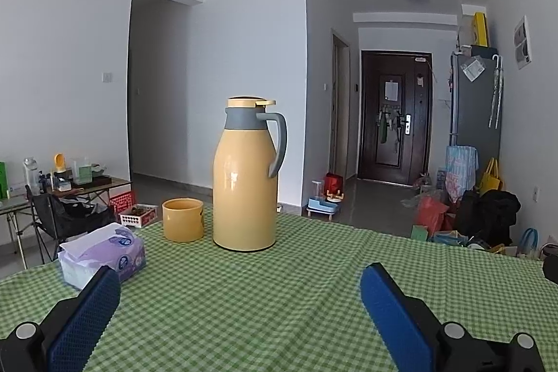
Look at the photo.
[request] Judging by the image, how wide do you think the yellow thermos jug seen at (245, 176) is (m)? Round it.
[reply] 0.13 m
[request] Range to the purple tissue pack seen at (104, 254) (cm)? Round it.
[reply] 45 cm
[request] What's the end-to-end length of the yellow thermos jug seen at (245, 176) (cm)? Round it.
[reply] 31 cm
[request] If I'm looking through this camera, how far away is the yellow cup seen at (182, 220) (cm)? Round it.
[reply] 63 cm
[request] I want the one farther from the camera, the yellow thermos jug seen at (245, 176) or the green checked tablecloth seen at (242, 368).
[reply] the yellow thermos jug
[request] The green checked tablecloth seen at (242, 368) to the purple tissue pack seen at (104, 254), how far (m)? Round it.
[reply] 0.29 m
